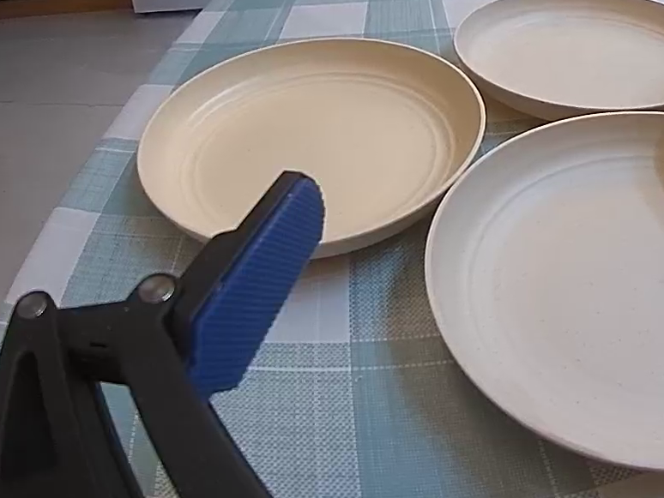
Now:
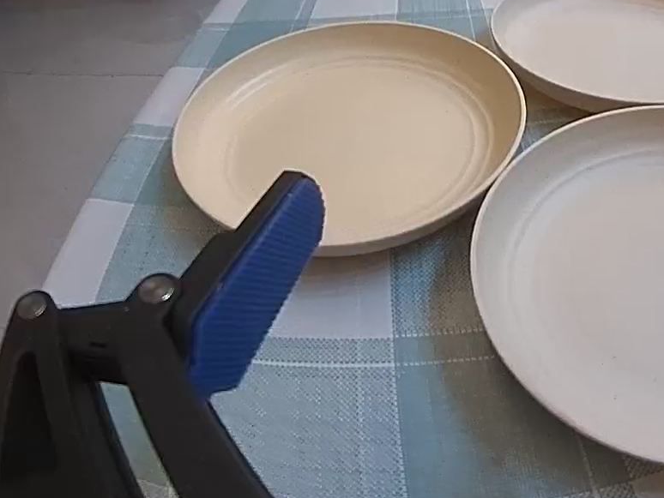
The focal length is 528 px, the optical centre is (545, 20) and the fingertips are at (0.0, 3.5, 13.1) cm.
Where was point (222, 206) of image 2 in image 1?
[188, 214]
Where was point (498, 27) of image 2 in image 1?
[461, 43]
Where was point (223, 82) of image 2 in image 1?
[190, 97]
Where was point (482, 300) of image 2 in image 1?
[438, 305]
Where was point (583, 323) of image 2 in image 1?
[544, 328]
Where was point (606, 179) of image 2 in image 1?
[568, 185]
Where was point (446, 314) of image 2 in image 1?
[404, 319]
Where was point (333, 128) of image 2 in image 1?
[298, 139]
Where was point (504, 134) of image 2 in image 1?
[463, 142]
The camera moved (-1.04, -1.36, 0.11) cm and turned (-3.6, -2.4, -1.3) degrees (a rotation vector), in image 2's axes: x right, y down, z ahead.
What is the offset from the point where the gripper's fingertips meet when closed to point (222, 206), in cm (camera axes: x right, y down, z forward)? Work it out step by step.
Match in image 1: (188, 214)
Lens distortion: too large to triangulate
Estimated depth ≈ 21.1 cm
Right of the camera ≈ -15.7 cm
Down from the camera ≈ 9.1 cm
From the fingertips = (right, down, depth) - fingertips = (-15.7, 9.1, 21.1) - (0.0, 3.5, 13.1) = (-15.7, 5.6, 8.0) cm
Between the fingers? no
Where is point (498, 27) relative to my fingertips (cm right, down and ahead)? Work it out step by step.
Match in image 1: (461, 43)
Lens distortion: small
With the camera's turn undone = (461, 43) rotated by (3.6, 2.4, 1.3) degrees = (483, 8)
Disparity in y = 8 - 27 = -19 px
Pixels from centre = 8 - 20 = -12 px
Depth = (focal length × move down - pixels from centre × move ahead) / disparity = (528 × (-1.36) - (-12) × 0.11) / (-19) = (-718.08 - (-1.32)) / (-19) = -716.76 / (-19) = 37.7 cm
Right of the camera = (x - centre x) × depth / focal length = (498 - 545) × 37.7 / 528 = -3.4 cm
Down from the camera = (y - centre y) × depth / focal length = (27 - 20) × 37.7 / 528 = 0.5 cm
From the fingertips = (right, down, depth) - fingertips = (-3.4, 0.5, 37.7) - (0.0, 3.5, 13.1) = (-3.4, -3.0, 24.6) cm
Between the fingers? no
